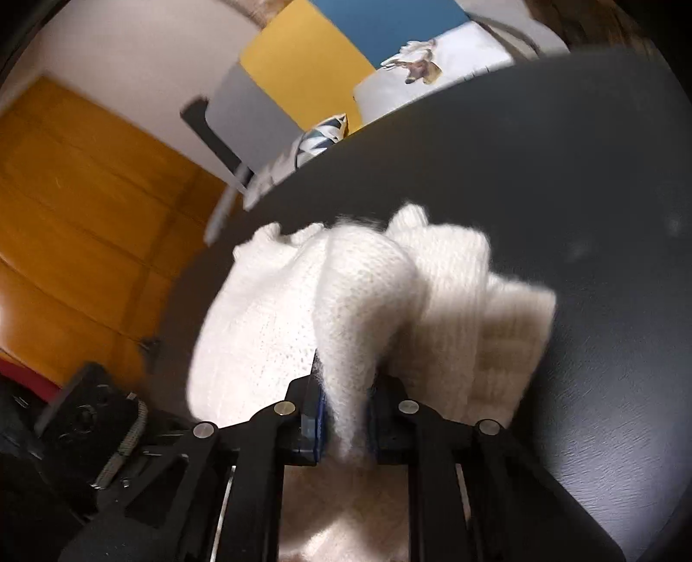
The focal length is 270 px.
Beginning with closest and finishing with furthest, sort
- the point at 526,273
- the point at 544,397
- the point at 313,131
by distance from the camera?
the point at 544,397, the point at 526,273, the point at 313,131

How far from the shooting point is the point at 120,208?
1016 millimetres

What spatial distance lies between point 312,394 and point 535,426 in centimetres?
11.6

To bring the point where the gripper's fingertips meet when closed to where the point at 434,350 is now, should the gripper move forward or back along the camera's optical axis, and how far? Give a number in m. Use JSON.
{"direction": "back", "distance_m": 0.029}

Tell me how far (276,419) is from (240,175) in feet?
4.139

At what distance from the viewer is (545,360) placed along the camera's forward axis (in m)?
0.107

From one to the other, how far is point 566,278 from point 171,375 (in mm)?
787

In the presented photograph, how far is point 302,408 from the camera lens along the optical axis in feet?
0.257

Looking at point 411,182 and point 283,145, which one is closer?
point 411,182

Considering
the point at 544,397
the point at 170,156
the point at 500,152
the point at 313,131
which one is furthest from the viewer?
the point at 170,156

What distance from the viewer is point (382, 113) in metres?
0.602

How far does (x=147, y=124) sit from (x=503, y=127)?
185.2cm

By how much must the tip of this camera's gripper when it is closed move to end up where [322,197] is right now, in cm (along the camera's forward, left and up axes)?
(23.8, 2.8, 16.5)

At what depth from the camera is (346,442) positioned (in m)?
0.078

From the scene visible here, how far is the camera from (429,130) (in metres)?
0.262

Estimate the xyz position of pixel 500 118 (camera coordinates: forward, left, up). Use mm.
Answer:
(192, -161, 170)

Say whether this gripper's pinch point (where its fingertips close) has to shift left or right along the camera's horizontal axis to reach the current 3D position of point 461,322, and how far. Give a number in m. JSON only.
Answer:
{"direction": "right", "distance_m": 0.050}

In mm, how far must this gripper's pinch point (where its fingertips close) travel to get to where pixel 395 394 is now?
50

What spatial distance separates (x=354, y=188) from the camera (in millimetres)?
317

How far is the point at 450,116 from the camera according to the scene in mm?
246

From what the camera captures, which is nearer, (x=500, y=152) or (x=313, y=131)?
(x=500, y=152)

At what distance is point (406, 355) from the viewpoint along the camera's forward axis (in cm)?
10.3

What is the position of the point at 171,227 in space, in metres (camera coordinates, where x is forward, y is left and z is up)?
(1.246, 0.952, 0.333)

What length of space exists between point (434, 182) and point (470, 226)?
6.9 cm

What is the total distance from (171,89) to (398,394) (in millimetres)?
1664

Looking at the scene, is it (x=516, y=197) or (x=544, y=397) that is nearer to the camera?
(x=544, y=397)

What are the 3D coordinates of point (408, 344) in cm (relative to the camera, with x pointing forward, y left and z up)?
(10.4, -2.7, -2.3)
